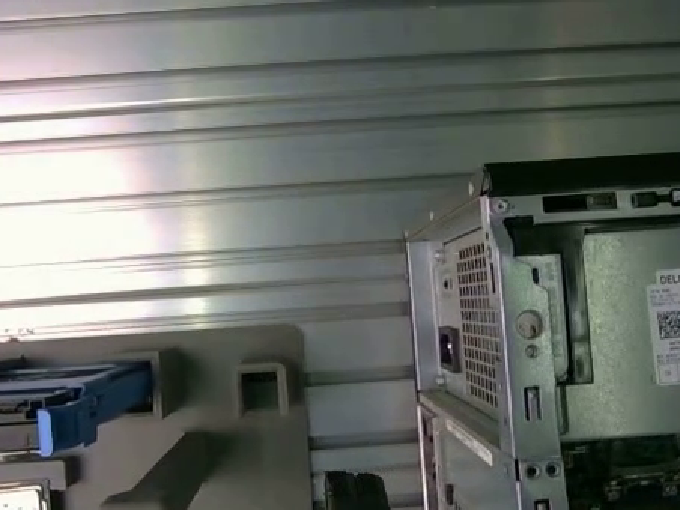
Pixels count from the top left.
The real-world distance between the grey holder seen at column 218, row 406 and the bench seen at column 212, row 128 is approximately 17.3 centimetres.
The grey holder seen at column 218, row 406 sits 35.6 centimetres from the camera.
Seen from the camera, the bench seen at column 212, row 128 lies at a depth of 37.6 centimetres.
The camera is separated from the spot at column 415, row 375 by 36.6 centimetres.
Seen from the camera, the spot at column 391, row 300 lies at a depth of 37.3 centimetres.
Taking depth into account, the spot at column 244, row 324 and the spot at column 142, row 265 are 7.4 centimetres apart.
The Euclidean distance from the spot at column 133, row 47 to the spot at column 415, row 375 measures 27.4 centimetres.
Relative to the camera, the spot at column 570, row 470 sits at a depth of 35.4 centimetres.
